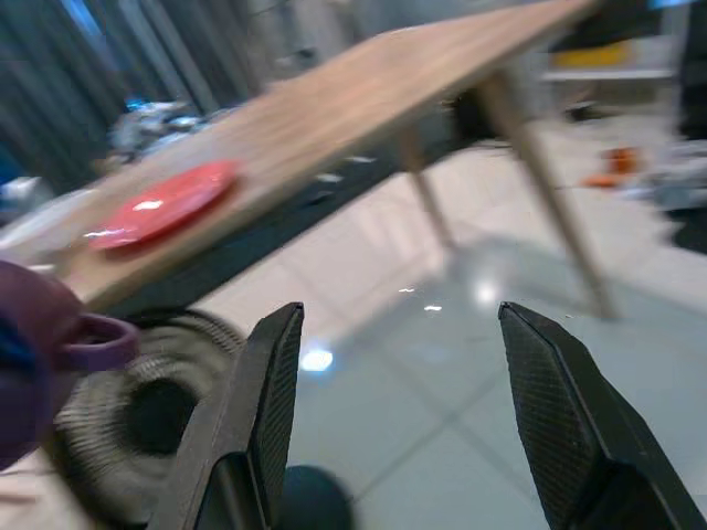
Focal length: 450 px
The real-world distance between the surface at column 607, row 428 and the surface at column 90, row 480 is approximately 0.68m.
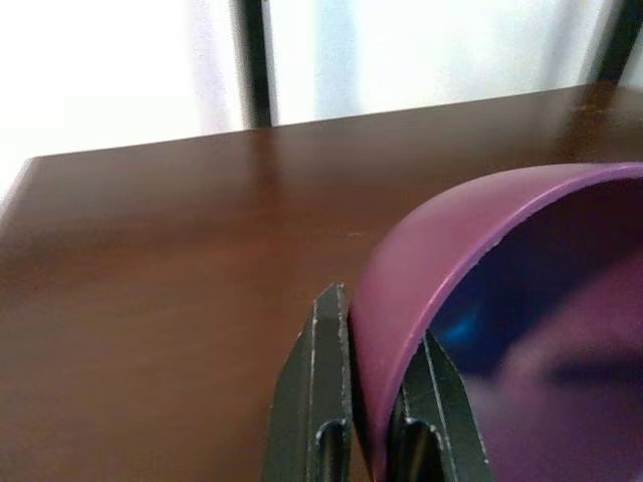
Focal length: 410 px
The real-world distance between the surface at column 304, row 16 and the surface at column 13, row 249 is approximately 0.43m.
